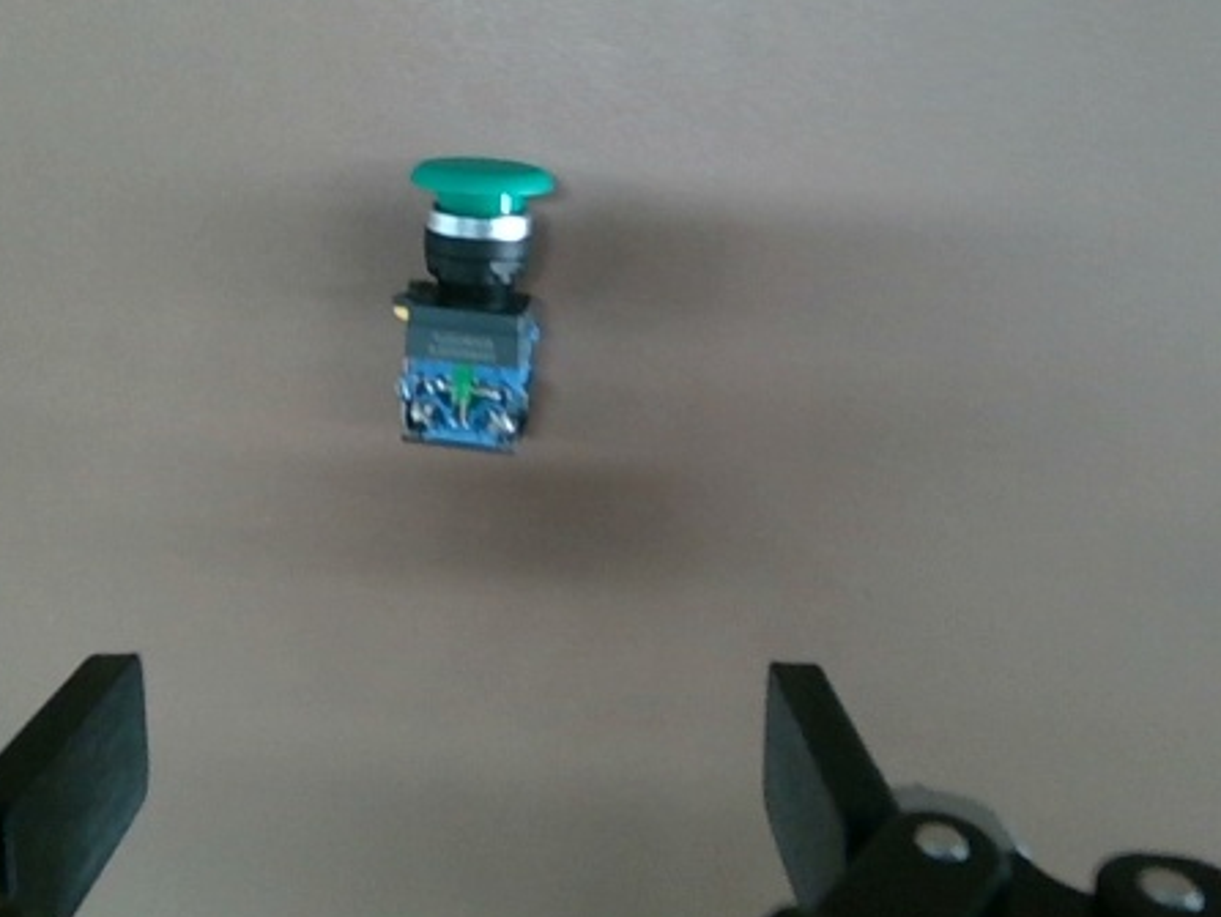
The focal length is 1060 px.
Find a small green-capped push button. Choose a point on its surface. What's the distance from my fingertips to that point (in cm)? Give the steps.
Where the fingertips would meet: pixel (465, 688), depth ≈ 16.4 cm
Small green-capped push button: pixel (477, 187), depth ≈ 27.5 cm
Forward = object depth - fingertip depth = 27.5 - 16.4 = 11.1 cm
Right of the fingertips ≈ -0.4 cm
Down from the fingertips ≈ -9.0 cm
Distance = √(forward² + right² + down²) = √(11.1² + (-0.4)² + (-9.0)²) = 14.3 cm
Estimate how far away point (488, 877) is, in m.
0.350
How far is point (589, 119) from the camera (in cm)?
30.3
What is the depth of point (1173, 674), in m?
0.317
